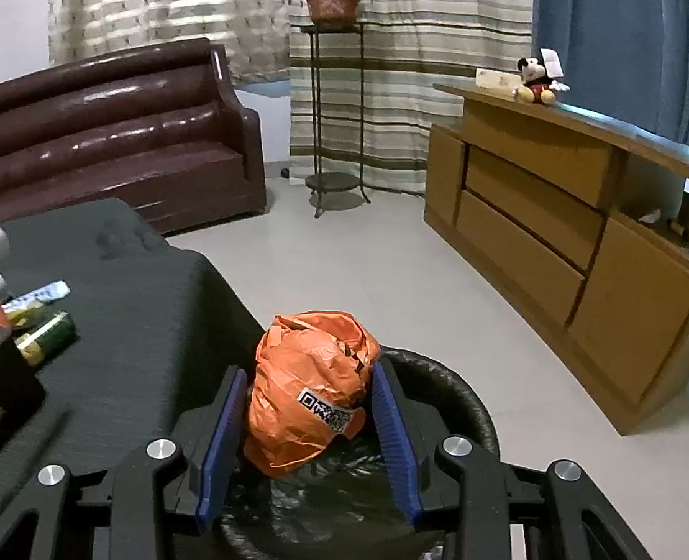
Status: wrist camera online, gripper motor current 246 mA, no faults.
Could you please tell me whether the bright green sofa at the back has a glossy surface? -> Glossy, but it's dark maroon, not green.
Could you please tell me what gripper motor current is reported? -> The reported gripper motor current is 246 mA.
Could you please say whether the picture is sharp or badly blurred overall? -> Fairly sharp overall.
The brown sofa at (97, 150) farther than the wooden cabinet at (582, 237) by? -> Roughly 0.765 metres.
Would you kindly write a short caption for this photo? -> A robot gripper holds a crumpled orange bag over a black-lined bin in a living room.
The spot at (379, 230) to the plush toy at (538, 81), how far? -> Roughly 0.955 metres.
